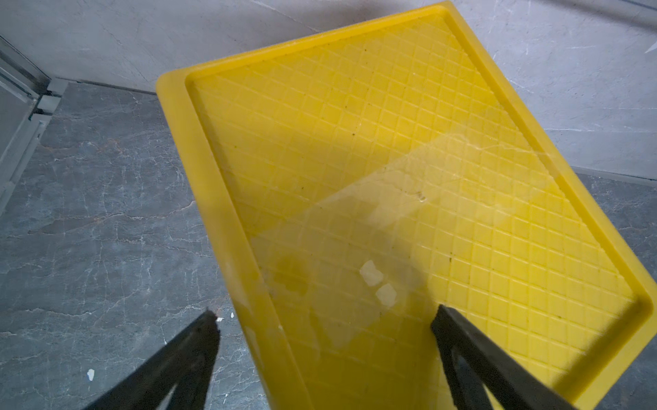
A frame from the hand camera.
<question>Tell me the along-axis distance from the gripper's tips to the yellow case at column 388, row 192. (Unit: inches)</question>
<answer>1.4 inches.</answer>
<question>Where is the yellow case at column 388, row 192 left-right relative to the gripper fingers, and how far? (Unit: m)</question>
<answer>0.029 metres to the right.</answer>
